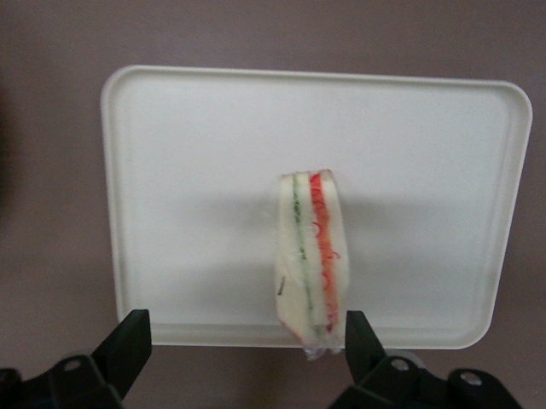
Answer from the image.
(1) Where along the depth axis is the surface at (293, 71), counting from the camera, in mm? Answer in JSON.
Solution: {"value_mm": 288}
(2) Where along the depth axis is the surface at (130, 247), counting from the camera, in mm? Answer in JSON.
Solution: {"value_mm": 317}
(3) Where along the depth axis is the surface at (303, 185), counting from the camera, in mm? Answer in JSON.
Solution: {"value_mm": 303}
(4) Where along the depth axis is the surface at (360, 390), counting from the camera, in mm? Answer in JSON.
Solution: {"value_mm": 87}
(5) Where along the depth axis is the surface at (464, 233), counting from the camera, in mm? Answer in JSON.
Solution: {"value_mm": 323}
